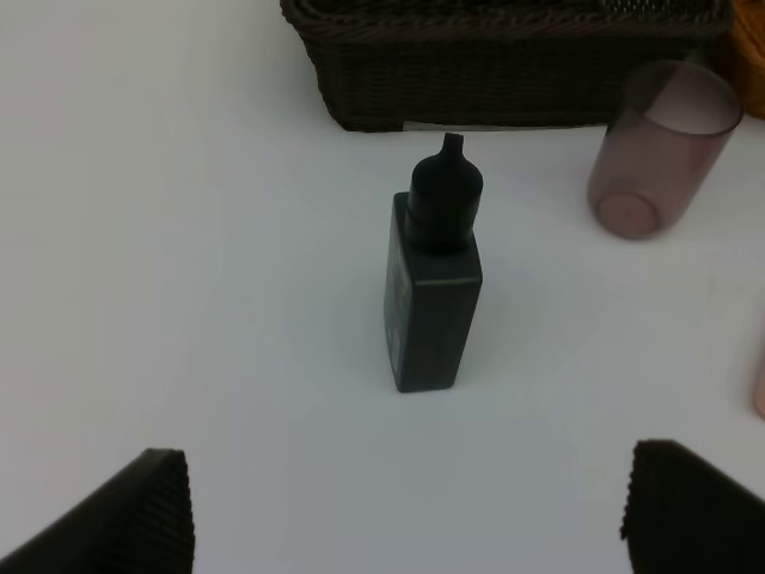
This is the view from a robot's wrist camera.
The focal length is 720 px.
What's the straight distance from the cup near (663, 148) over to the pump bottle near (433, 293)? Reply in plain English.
Looks like 7.4 inches.
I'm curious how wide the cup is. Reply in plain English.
Just about 2.6 inches.
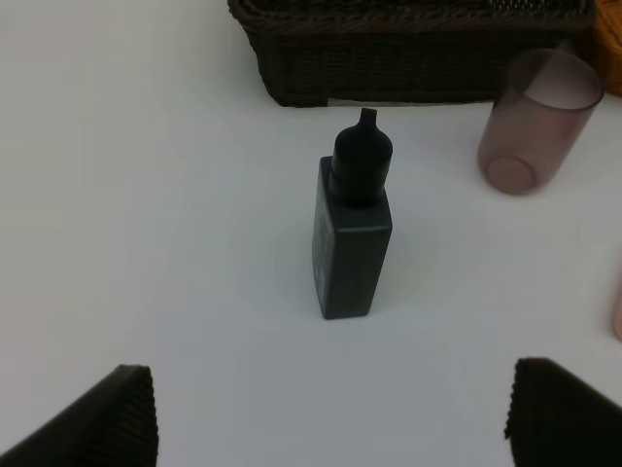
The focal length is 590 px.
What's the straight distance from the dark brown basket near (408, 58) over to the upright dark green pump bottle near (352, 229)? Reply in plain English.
Looks like 9.0 inches.
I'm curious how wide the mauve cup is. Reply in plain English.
Just about 2.6 inches.
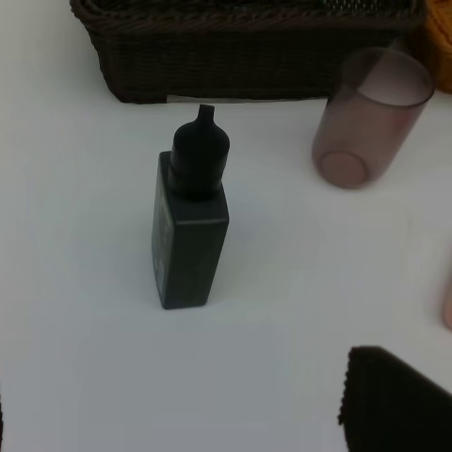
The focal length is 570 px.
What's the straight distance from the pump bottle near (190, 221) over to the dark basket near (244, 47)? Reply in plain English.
Looks like 8.8 inches.
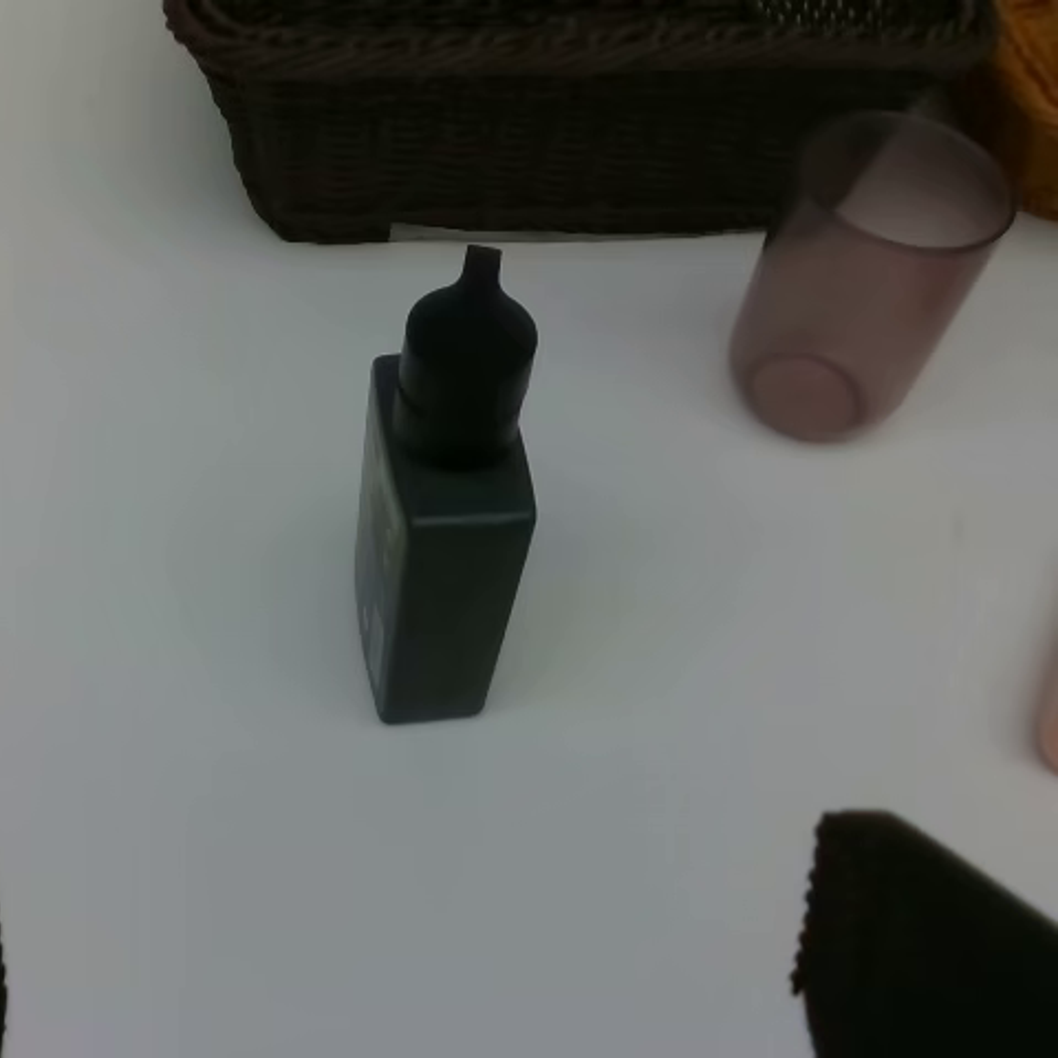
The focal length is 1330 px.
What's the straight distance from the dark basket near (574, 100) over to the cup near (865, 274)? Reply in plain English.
Looks like 4.9 inches.
